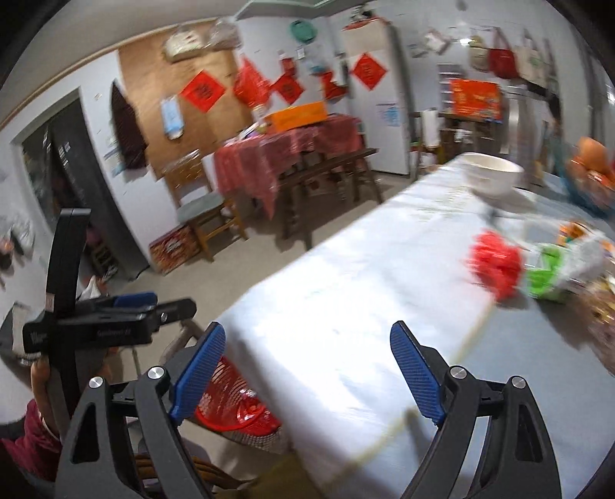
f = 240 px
front-most of pixel x=400, y=382, pixel x=415, y=261 ... pixel x=400, y=382
front-most of pixel x=253, y=127, pixel x=381, y=123 ... pixel x=253, y=127
front-most of pixel x=216, y=74, pixel x=487, y=118 ... pixel x=487, y=118
pixel x=321, y=110 distance to camera ... 5 feet
d(pixel x=321, y=110, pixel x=381, y=123) ... 4 feet
